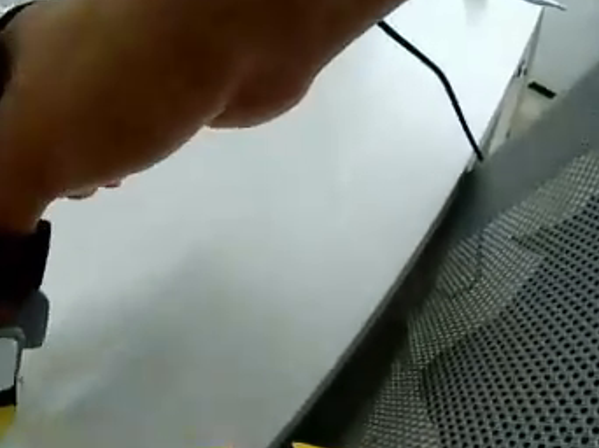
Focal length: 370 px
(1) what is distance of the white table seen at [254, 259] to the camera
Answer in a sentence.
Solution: The camera is separated from the white table seen at [254, 259] by 18.9 cm.
